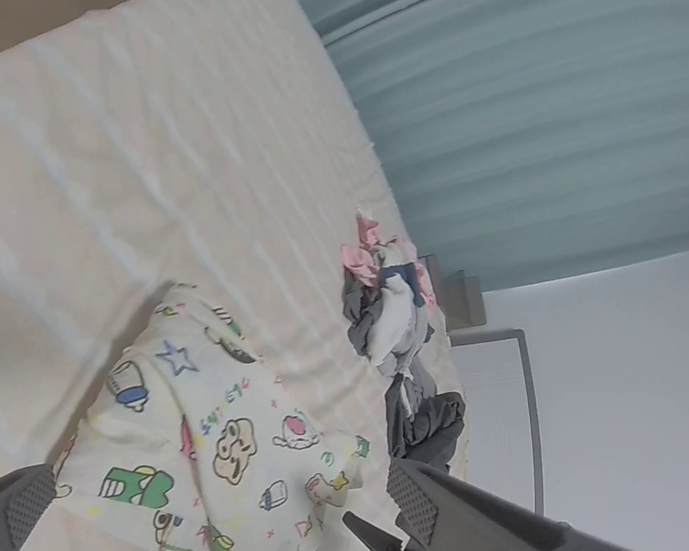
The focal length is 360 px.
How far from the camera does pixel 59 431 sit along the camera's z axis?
15.4cm

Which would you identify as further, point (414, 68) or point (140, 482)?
point (414, 68)

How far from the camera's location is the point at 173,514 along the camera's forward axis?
197 mm

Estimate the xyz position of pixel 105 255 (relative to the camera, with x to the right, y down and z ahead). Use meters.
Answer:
(-0.171, -0.016, 0.220)

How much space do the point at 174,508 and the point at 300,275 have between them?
0.365m

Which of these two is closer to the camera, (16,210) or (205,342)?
(16,210)

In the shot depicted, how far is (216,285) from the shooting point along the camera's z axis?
0.337 m

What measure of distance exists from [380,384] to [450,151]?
118.6 centimetres

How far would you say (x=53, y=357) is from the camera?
16.3cm

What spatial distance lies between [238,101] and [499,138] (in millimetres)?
1374

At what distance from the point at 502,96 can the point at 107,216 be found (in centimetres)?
155.9

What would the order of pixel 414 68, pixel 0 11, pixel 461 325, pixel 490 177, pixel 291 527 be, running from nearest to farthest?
pixel 291 527
pixel 0 11
pixel 414 68
pixel 490 177
pixel 461 325

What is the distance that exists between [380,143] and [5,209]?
5.184ft

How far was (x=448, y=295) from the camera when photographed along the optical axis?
90.97 inches

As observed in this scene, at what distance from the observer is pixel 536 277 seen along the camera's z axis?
2217 millimetres

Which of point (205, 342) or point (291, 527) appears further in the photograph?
point (291, 527)

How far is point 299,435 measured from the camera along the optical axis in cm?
29.4

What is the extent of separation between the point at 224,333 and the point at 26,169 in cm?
19.0

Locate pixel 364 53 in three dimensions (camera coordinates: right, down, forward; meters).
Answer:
(0.121, -0.834, 1.274)

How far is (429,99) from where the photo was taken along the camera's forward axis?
1.416 metres

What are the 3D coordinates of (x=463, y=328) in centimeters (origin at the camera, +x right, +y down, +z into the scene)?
(72.7, 31.0, 221.8)

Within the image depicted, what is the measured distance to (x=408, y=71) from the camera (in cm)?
132.8

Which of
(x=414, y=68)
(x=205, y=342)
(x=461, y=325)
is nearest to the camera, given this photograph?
(x=205, y=342)
